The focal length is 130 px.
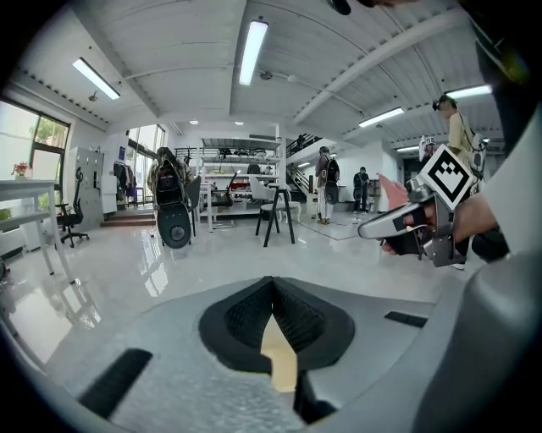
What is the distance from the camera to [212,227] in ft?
6.957

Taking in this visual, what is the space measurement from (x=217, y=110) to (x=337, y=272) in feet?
13.773

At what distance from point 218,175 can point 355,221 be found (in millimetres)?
3176

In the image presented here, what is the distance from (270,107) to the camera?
2.805 m

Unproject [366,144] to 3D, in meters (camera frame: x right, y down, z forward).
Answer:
(3.872, -2.792, 4.003)

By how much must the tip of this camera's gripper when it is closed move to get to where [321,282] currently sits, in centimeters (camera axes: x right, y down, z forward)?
(34.1, 41.3, 65.1)

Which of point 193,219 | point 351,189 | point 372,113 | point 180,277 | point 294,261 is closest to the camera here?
point 180,277

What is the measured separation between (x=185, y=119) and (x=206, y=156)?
1562 millimetres

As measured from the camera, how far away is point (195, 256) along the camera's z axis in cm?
109.8

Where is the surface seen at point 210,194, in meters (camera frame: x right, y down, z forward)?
(-0.876, -0.281, 1.789)

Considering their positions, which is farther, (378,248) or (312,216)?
(312,216)

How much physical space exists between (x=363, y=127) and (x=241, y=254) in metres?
4.949

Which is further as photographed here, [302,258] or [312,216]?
[312,216]

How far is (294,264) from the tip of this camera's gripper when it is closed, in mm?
1001

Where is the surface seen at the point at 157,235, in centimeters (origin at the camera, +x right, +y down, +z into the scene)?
(-175.3, 34.2, 160.1)

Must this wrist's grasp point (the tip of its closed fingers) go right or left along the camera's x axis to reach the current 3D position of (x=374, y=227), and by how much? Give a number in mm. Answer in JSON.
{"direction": "right", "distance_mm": 151}

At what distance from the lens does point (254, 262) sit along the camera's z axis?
3.449 ft

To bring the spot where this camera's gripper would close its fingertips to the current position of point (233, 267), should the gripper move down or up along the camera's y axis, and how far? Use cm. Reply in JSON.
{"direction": "down", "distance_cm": 38.3}

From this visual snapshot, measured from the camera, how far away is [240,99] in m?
2.417

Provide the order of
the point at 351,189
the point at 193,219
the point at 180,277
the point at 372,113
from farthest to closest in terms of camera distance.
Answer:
the point at 351,189 > the point at 372,113 > the point at 193,219 > the point at 180,277

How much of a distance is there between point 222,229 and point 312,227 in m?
1.548

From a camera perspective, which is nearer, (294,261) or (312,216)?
(294,261)

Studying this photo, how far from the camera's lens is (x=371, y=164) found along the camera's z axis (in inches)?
157.07

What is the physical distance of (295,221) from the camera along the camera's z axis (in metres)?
2.714

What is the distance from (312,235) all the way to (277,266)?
3.185ft

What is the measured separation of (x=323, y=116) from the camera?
118.22 inches

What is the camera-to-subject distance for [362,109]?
2.312m
